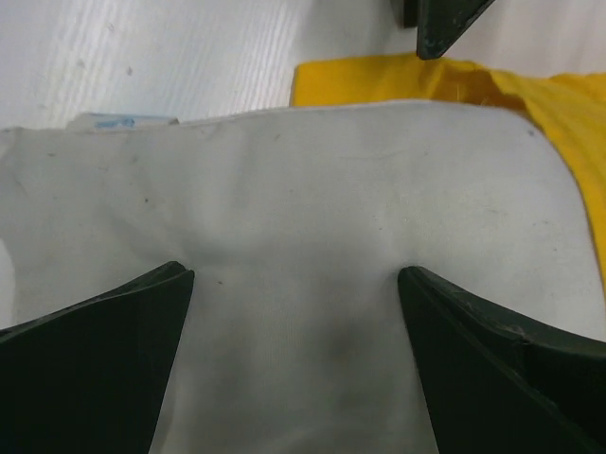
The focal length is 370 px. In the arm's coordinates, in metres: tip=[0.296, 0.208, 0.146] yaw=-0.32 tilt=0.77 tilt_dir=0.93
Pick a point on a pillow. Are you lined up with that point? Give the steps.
Pillow: pixel (303, 199)
Where the gripper would land if lowered straight down: (294, 270)
Error right in the picture: about 0.004 m
Error up in the picture: about 0.028 m
Picture right, in the arm's axes = (cos(yaw), sin(yaw)) = (cos(-0.32), sin(-0.32)) = (0.949, -0.315)
Picture up, in the arm's axes = (-sin(yaw), cos(yaw)) = (0.315, 0.949)
Move = error right * picture right + error up * picture up = 0.004 * (0.949, -0.315) + 0.028 * (0.315, 0.949) = (0.013, 0.025) m
Target = tip + move = (0.296, 0.208) + (0.013, 0.025) = (0.309, 0.233) m
Distance to move = sqrt(0.013^2 + 0.025^2) = 0.028 m
Lined up (within 0.02 m)? 0.028 >= 0.02, so no
